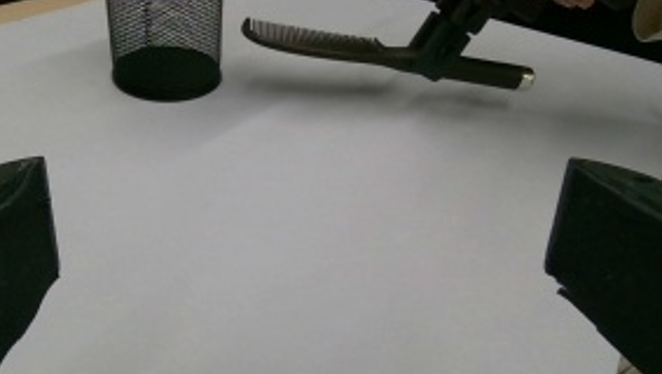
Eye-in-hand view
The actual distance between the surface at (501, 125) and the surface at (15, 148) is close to 34.1 cm.
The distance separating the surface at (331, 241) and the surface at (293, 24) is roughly 31.2 cm.
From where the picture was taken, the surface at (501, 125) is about 40.4 cm away.
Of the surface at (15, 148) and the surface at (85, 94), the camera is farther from the surface at (85, 94).
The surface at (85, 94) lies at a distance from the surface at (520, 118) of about 33.2 cm.
